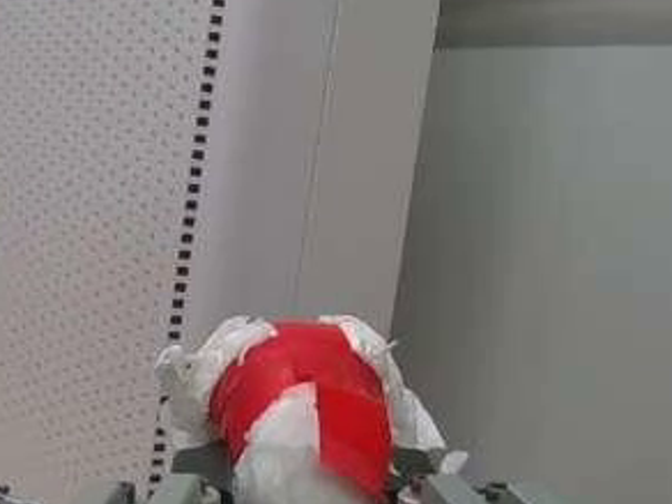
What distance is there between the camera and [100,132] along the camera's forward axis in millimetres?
810

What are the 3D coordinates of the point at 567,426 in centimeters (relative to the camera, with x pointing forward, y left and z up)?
(108.4, -26.9, -20.6)

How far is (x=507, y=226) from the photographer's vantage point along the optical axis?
3.750 feet

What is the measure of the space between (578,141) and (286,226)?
0.455m

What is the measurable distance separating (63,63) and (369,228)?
33.9cm

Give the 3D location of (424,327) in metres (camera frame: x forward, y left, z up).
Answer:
(1.222, -0.115, -0.102)

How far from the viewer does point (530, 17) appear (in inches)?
44.60

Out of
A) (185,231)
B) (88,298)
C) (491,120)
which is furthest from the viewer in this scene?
(491,120)

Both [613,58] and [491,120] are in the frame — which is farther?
[491,120]

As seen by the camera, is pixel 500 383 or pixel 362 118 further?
pixel 500 383

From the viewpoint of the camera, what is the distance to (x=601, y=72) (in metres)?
1.070

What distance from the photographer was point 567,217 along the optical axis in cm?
109.3

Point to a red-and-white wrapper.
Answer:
(307,424)

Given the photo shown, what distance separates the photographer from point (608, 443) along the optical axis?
1.049m

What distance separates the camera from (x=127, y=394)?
30.40 inches

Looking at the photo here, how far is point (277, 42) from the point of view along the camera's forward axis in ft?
2.454

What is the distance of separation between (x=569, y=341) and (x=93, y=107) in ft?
2.016

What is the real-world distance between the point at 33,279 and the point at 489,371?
1.904ft
